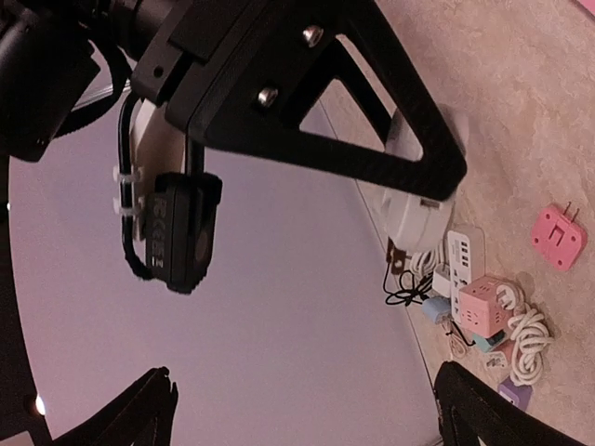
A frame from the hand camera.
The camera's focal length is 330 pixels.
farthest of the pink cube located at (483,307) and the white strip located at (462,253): white strip
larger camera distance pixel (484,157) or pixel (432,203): pixel (484,157)
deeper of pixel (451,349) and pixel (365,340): pixel (365,340)
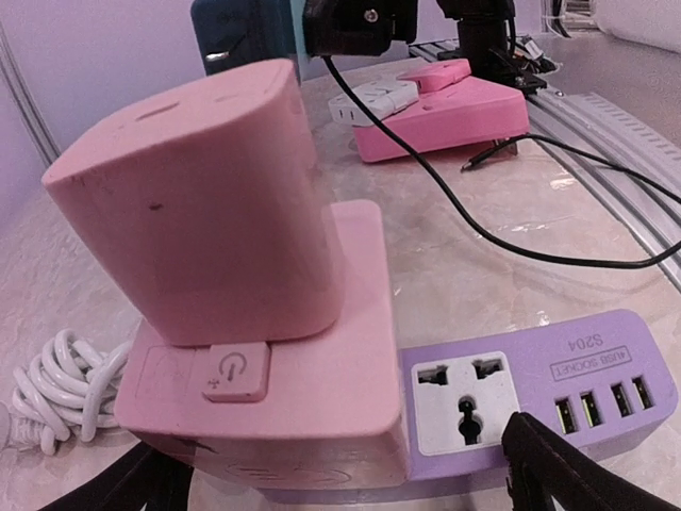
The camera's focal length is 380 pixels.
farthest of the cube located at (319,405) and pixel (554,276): pixel (554,276)
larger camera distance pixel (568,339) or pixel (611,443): pixel (568,339)
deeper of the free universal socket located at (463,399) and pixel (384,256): free universal socket located at (463,399)
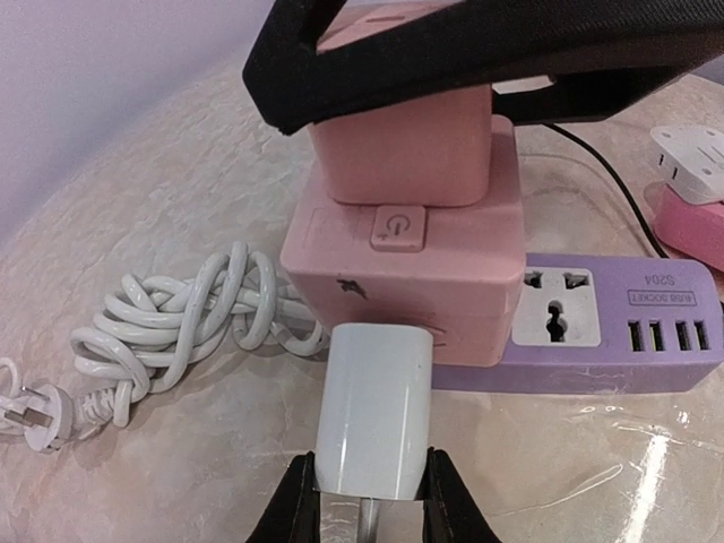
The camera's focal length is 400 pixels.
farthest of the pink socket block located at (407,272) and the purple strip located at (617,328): purple strip
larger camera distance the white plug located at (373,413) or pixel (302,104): white plug located at (373,413)
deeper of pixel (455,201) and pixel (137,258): pixel (137,258)
